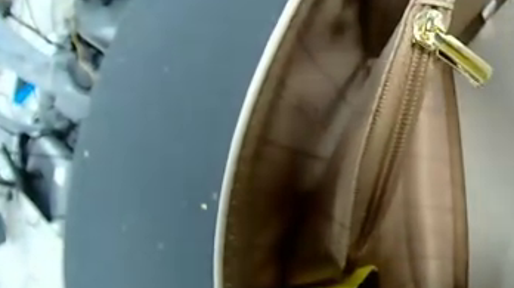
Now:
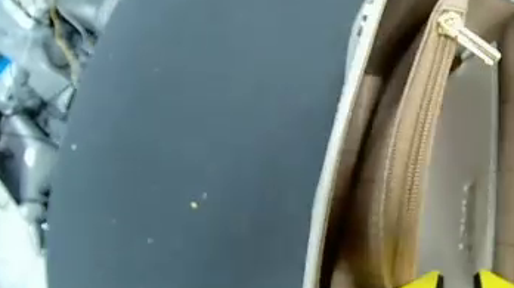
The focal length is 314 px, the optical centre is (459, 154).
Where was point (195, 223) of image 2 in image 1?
[204, 224]
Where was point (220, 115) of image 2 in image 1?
[230, 109]
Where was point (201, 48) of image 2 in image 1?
[209, 42]
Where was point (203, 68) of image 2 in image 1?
[211, 62]
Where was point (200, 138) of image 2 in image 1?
[208, 134]
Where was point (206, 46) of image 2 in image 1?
[213, 40]
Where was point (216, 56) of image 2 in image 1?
[224, 49]
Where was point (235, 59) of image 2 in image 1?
[244, 50]
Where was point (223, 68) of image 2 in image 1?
[232, 60]
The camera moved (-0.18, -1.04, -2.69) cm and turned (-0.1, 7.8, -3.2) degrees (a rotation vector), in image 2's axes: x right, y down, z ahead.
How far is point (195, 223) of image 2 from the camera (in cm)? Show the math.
In image 1: (204, 224)
Lens distortion: too large to triangulate
Depth by eye: about 14.0 cm
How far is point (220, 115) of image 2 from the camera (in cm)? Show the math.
In image 1: (230, 109)
Lens distortion: too large to triangulate
Depth by eye: about 15.5 cm
